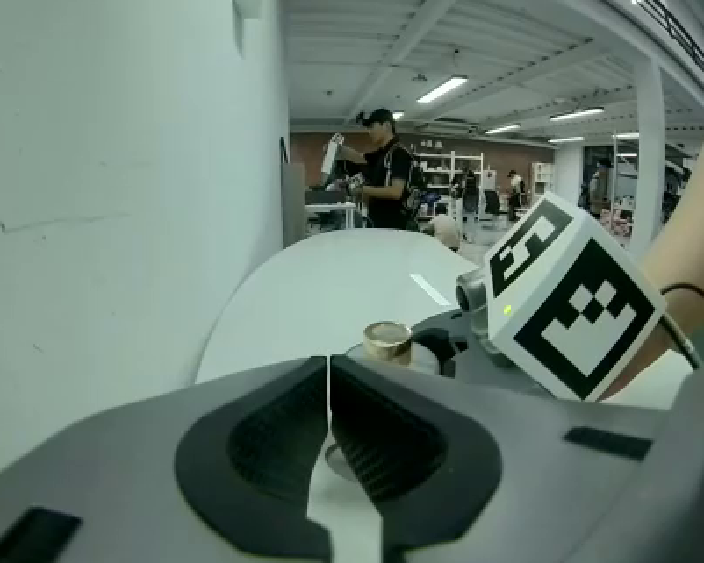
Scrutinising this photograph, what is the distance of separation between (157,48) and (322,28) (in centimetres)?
291.9

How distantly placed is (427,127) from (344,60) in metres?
1.94

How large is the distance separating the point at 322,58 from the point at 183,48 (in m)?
3.43

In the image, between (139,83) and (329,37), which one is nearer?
(139,83)

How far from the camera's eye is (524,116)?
3635 mm

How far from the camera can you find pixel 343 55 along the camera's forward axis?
2475mm

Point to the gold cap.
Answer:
(383, 341)

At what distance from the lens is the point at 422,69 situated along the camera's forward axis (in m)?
2.66

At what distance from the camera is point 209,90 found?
26.0cm

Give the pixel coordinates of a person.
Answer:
(378, 163)

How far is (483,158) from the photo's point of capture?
4.24 metres

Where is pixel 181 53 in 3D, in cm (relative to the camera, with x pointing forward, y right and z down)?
(16.7, -16.5, -21.6)

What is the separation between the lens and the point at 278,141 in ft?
3.83

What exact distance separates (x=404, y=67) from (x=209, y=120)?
11.215 feet

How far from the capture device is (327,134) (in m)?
3.79

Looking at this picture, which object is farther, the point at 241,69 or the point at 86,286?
the point at 241,69

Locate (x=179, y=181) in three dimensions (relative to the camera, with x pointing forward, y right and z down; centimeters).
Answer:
(22.5, -17.6, -9.8)

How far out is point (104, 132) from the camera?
104mm
